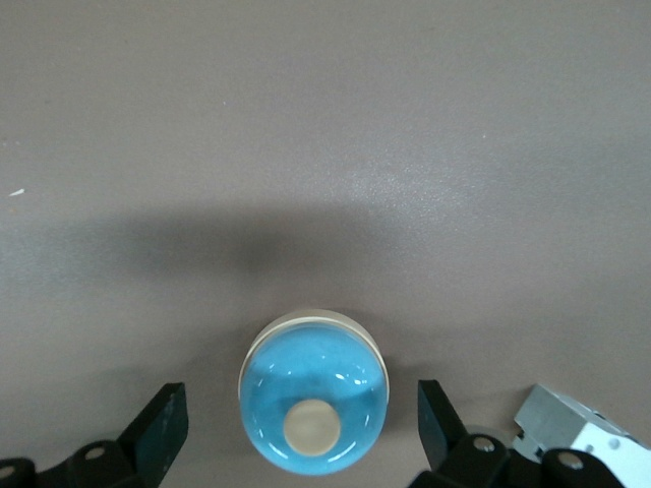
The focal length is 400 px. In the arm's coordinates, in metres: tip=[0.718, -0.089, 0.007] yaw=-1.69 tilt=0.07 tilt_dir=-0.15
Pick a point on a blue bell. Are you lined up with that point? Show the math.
Blue bell: pixel (313, 393)
Going straight down, the gripper lands at: (301, 388)
Error right in the picture ≈ 0.006 m
Error up in the picture ≈ 0.009 m
Picture right, in the arm's axes = (cos(yaw), sin(yaw)) = (cos(-1.69), sin(-1.69)) = (-0.119, -0.993)
Picture up, in the arm's axes = (-sin(yaw), cos(yaw)) = (0.993, -0.119)
Move = error right × picture right + error up × picture up = 0.006 × (-0.119, -0.993) + 0.009 × (0.993, -0.119) = (0.008, -0.007) m
New position = tip + move = (0.718, -0.089) + (0.008, -0.007) = (0.726, -0.096) m
Length of the move = √(0.008² + (-0.007)²) = 0.011 m
Lined up (within 0.02 m)? 0.011 < 0.02, so yes
